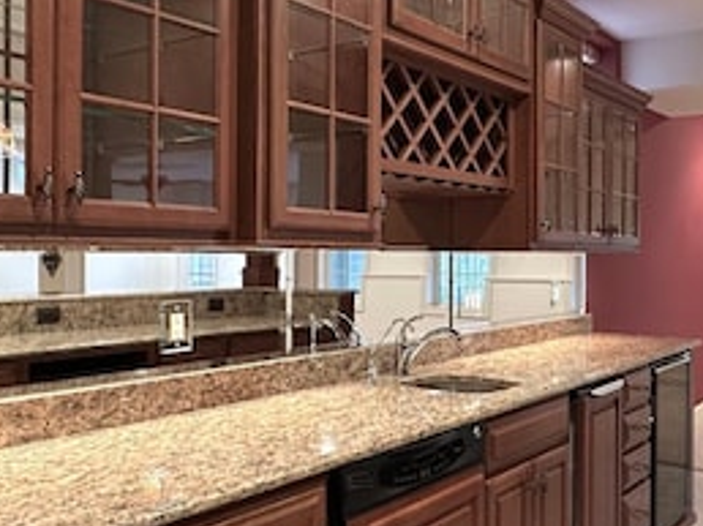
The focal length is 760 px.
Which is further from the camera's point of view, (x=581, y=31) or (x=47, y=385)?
(x=581, y=31)

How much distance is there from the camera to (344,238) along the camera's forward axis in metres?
2.26

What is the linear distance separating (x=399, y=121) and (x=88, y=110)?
1145 millimetres

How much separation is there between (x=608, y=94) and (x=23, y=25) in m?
2.86

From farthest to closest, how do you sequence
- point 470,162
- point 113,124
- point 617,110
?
point 617,110, point 470,162, point 113,124

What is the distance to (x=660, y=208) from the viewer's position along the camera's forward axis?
17.5 ft

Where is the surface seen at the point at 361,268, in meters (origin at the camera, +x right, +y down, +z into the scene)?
(0.06, 0.02, 2.86)

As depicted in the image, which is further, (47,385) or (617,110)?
(617,110)

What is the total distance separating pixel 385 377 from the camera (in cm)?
280

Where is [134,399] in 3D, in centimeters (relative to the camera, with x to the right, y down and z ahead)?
(-54, 35, 207)

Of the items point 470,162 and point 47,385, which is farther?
point 470,162

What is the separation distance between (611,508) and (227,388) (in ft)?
5.50

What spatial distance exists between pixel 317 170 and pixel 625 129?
2.38 m

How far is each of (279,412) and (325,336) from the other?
1.76 ft

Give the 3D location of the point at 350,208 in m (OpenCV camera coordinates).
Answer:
(0.01, -0.16, 2.30)

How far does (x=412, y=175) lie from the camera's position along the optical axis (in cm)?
262

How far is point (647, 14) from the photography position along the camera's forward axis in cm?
424

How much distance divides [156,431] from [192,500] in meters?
0.55

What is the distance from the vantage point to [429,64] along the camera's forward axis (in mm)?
2628

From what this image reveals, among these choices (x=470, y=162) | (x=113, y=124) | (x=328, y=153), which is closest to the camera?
(x=113, y=124)

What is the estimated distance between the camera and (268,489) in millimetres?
1591

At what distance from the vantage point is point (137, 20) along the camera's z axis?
1.86 m

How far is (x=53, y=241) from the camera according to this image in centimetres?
171
